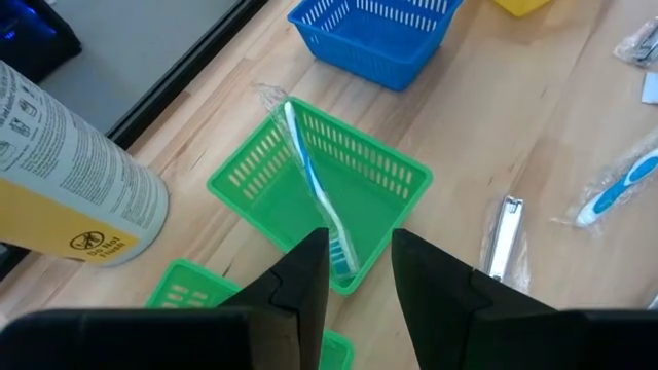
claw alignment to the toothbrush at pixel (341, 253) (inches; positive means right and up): [-0.1, -3.4]
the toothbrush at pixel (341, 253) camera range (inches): 10.6
